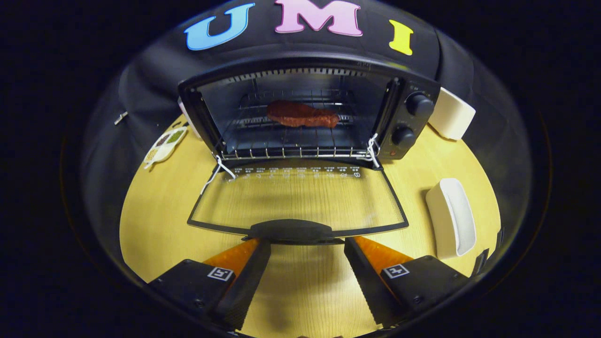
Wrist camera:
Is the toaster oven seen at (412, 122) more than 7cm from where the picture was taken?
yes

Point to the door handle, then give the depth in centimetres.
(291, 230), 18.0cm

